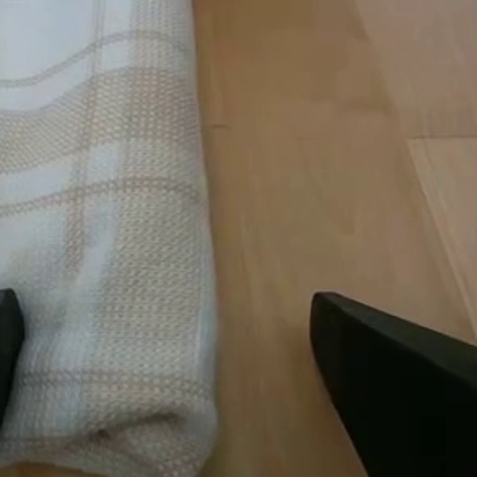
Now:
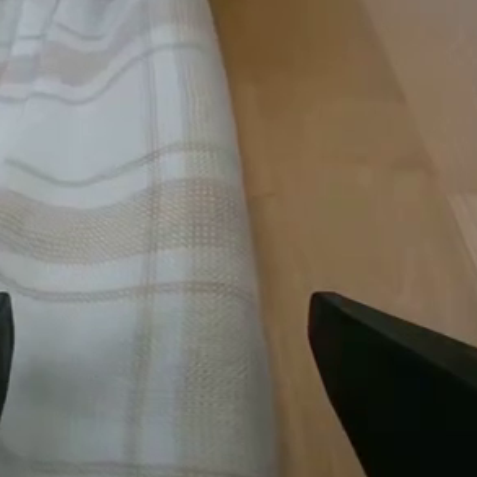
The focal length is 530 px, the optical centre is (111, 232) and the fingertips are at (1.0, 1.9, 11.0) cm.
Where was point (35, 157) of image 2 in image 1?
out of view
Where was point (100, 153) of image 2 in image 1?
[40, 49]
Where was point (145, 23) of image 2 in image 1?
out of view
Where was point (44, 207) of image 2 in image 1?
out of view
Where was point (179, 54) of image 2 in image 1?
out of view
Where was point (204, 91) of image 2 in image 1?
out of view
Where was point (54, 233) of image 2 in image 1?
out of view
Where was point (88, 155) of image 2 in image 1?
[27, 51]
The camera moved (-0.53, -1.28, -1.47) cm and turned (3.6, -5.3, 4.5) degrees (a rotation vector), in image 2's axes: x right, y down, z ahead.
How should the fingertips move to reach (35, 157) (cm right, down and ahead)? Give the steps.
Same point in image 1: out of view, so can't triangulate
Depth by eye ≈ 16.4 cm
Right of the camera = (x − centre x) × depth / focal length = (35 − 111) × 16.4 / 530 = -2.4 cm
Down from the camera = (y − centre y) × depth / focal length = (157 − 232) × 16.4 / 530 = -2.3 cm
Offset = (right, down, depth) − fingertips = (-2.4, -2.3, 16.4) − (1.0, 1.9, 11.0) = (-3.4, -4.2, 5.4) cm
Between the fingers? no
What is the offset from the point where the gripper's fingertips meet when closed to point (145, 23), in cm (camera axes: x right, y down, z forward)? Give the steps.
Same point in image 1: out of view, so can't triangulate
Depth by eye ≈ 17.3 cm
Right of the camera = (x − centre x) × depth / focal length = (145 − 111) × 17.3 / 530 = 1.1 cm
Down from the camera = (y − centre y) × depth / focal length = (23 − 232) × 17.3 / 530 = -6.8 cm
Offset = (right, down, depth) − fingertips = (1.1, -6.8, 17.3) − (1.0, 1.9, 11.0) = (0.1, -8.7, 6.3) cm
Between the fingers? no
